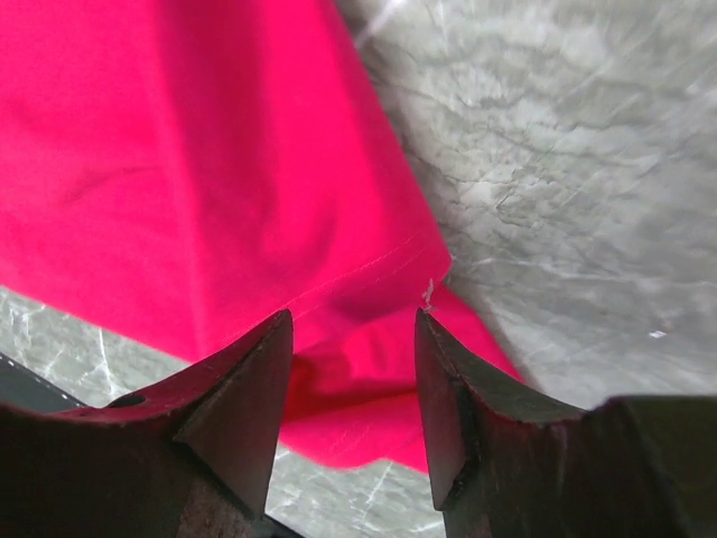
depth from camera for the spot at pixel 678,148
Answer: 13.9 centimeters
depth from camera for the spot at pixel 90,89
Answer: 19.7 centimeters
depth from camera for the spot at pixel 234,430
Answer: 8.7 centimeters
